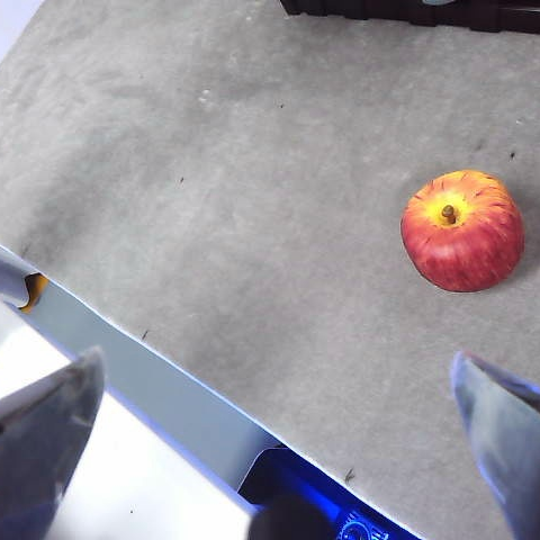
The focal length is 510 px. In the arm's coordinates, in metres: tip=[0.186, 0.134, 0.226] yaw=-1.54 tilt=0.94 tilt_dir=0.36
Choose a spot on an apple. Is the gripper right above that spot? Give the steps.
Apple: pixel (461, 224)
Going straight down, the gripper lands at: (423, 468)
Offset right in the image: about 0.050 m
Offset up in the image: about 0.123 m
Image right, in the arm's axes = (cos(yaw), sin(yaw)) = (cos(-1.54), sin(-1.54)) = (0.031, -1.000)
Image up, in the arm's axes = (-sin(yaw), cos(yaw)) = (1.000, 0.031)
Move = offset right * image right + offset up * image up = 0.050 * (0.031, -1.000) + 0.123 * (1.000, 0.031) = (0.125, -0.046) m
Target = tip + move = (0.186, 0.134) + (0.125, -0.046) = (0.311, 0.088) m
Distance to move = sqrt(0.125^2 + (-0.046)^2) = 0.133 m
Lined up (within 0.02 m)? 0.133 >= 0.02, so no
